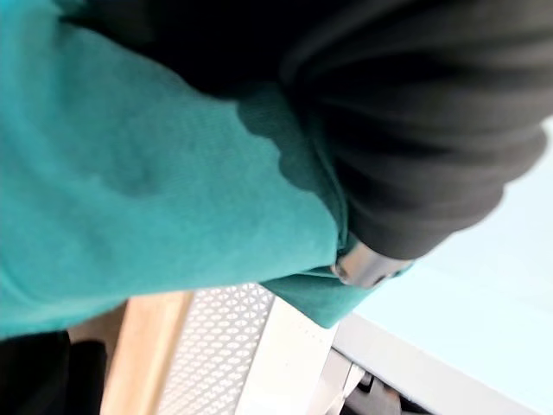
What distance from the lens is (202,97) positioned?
6.4 cm

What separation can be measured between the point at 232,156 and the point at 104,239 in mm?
35

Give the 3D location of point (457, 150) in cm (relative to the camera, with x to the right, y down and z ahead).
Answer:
(4.0, -1.5, 6.0)

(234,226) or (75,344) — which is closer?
(234,226)

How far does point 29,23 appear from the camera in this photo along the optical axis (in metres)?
0.05

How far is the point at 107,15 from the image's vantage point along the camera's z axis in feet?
0.22

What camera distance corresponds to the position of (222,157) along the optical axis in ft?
0.21

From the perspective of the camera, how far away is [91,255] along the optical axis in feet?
0.20

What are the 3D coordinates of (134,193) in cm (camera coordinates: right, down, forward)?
(-3.4, -0.5, 6.0)

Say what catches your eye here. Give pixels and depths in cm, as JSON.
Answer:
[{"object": "teal cloth", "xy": [146, 181], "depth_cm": 6.1}]

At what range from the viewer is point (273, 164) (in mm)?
70

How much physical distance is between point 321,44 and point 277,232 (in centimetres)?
4.7

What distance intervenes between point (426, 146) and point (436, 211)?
0.02 m

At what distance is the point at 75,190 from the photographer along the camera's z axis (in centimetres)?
5.7

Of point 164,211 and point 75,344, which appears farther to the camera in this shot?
point 75,344

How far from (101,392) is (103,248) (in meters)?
0.12

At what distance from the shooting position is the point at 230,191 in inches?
2.61

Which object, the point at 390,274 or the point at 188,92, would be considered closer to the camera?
the point at 188,92
